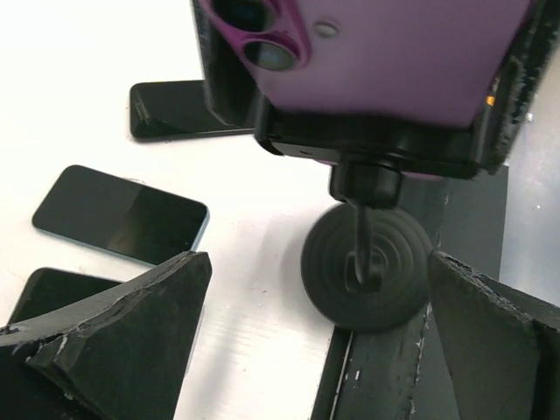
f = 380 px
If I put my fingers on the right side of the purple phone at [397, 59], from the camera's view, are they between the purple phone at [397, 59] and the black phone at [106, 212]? No.
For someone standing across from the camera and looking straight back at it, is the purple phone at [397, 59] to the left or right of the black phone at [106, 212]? Left.
